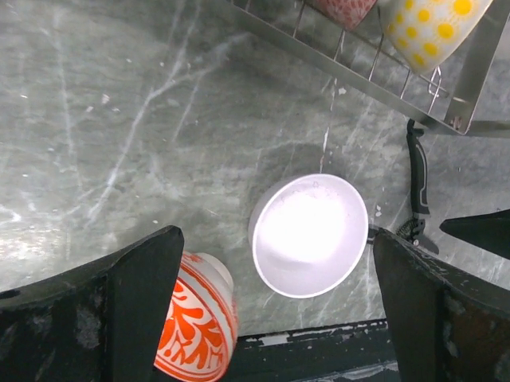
- How far apart are the fingertips and the white bowl seen at (309,220)?
(1) 20.1 centimeters
(2) 12.0 centimeters
- (1) 20.1 centimeters
- Please say distance from gripper finger tip until the yellow-dotted bowl seen at (426,25).
(1) 11.3 centimeters
(2) 27.3 centimeters
(3) 7.3 centimeters
(4) 17.6 centimeters
- (4) 17.6 centimeters
